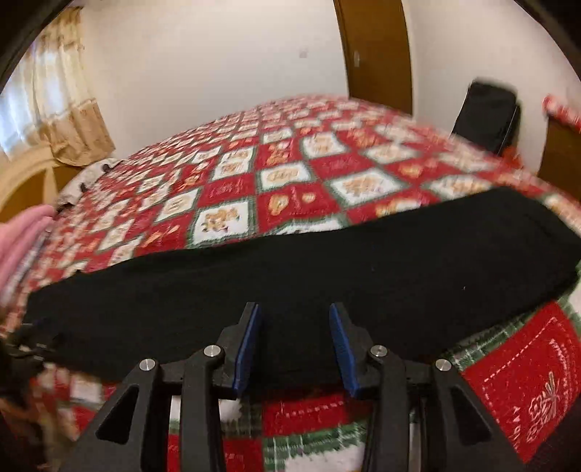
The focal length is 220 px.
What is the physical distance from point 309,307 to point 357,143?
0.371m

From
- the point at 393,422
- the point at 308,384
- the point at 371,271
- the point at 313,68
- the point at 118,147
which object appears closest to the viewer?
the point at 393,422

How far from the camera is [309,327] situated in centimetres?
12.5

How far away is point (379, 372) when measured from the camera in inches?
2.63

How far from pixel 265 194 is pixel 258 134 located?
13.61 inches

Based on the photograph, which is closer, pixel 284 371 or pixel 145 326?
pixel 284 371

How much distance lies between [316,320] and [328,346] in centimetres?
1.9

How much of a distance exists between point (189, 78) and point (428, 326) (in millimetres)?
2443

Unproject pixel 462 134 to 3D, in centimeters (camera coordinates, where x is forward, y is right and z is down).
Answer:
(133.6, 149.1, -101.8)

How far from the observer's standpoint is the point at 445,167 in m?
0.236

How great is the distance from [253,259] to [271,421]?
0.397ft

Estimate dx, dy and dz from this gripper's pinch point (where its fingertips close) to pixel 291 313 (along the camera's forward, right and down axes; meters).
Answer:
(0.006, -0.002, 0.003)

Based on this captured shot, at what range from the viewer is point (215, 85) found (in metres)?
1.628

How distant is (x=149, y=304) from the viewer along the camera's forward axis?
0.163 meters

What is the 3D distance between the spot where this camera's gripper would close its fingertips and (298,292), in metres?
0.018

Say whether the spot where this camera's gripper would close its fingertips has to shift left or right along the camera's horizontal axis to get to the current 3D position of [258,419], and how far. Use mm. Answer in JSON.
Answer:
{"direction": "left", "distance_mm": 19}

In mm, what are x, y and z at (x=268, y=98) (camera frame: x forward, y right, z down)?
(1842, -251, -1510)

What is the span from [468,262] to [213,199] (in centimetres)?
32.2

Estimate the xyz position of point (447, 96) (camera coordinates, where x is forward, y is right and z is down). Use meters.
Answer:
(1.504, 1.631, -1.631)

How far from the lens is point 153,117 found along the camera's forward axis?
1625 mm

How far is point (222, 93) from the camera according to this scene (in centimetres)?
170.2

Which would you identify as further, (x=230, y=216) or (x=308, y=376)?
(x=230, y=216)

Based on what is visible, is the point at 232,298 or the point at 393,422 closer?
the point at 393,422

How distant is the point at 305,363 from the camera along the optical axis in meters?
0.109

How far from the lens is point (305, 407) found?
0.301ft

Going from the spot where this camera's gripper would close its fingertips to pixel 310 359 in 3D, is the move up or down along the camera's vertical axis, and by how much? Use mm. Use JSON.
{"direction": "down", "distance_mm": 23}

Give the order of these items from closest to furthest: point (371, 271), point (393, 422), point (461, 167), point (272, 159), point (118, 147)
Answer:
point (393, 422) → point (371, 271) → point (461, 167) → point (272, 159) → point (118, 147)
